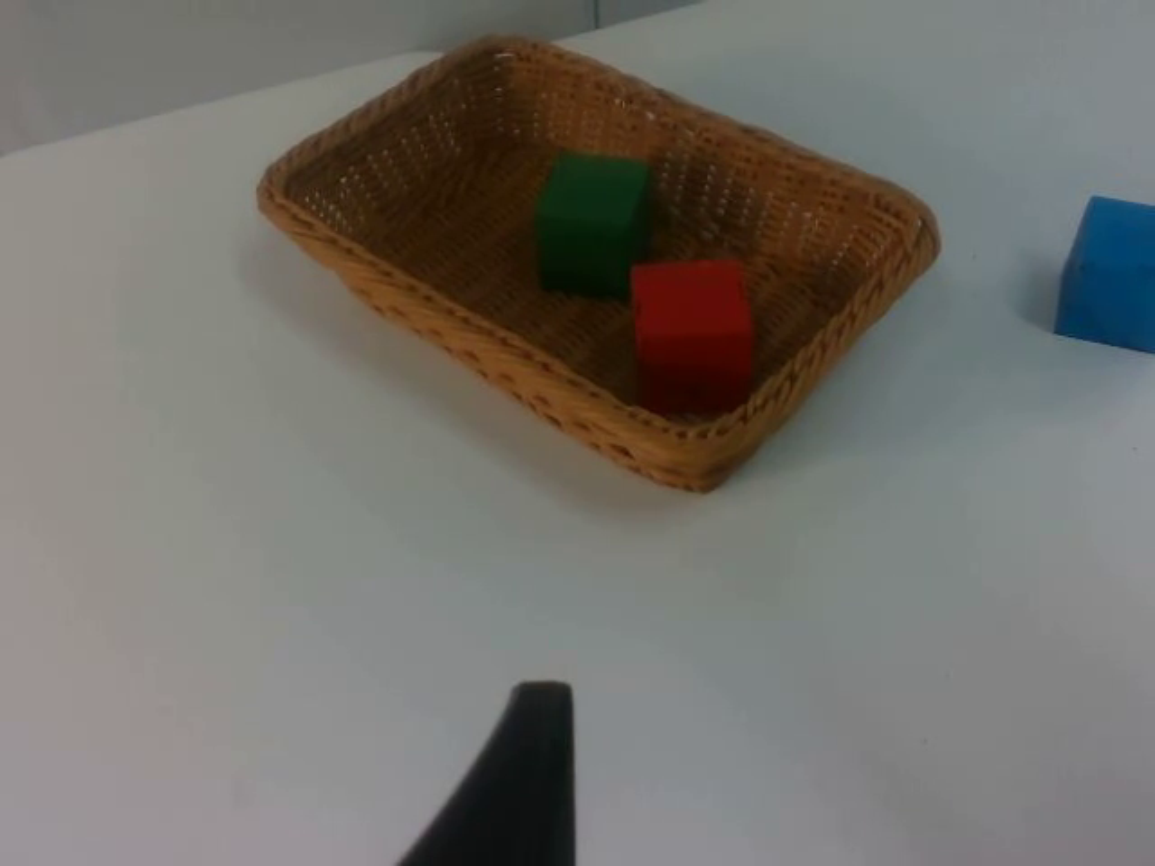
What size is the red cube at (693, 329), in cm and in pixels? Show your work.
Real size ≈ 6.8 cm
Edge pixels: (689, 261), (698, 413)
Apparent size = √((698 − 689)² + (413 − 261)²) = 152 px
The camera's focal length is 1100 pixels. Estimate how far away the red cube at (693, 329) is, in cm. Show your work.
Depth = focal length × real size / apparent size = 1100 × 6.8 / 152 = 49.2 cm
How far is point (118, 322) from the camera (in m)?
0.578
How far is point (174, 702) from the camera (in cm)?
43.7
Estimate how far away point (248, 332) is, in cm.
57.0
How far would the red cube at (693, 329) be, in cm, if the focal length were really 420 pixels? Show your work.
Depth = focal length × real size / apparent size = 420 × 6.8 / 152 = 18.8 cm
